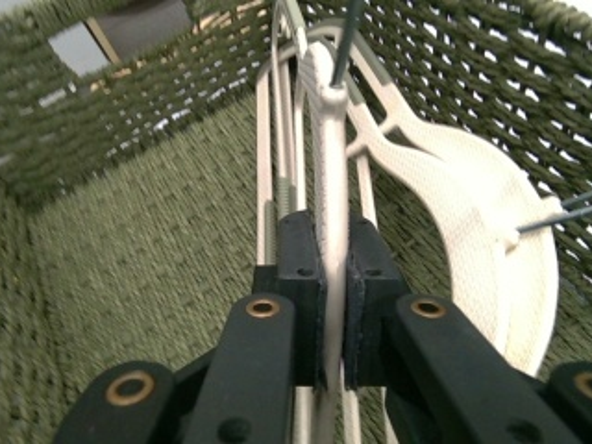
Which is the far one, the spot at pixel <419, 282> or the woven walls @ <28, 230>?

the woven walls @ <28, 230>

Which is the far one, the spot at pixel <141, 208> or the spot at pixel <557, 389>?

the spot at pixel <141, 208>

Which is the far one, the spot at pixel <400, 215> or the spot at pixel <481, 160>?

the spot at pixel <400, 215>

Which is the far one, the spot at pixel <389, 197> or the spot at pixel <335, 189>?

the spot at pixel <389, 197>

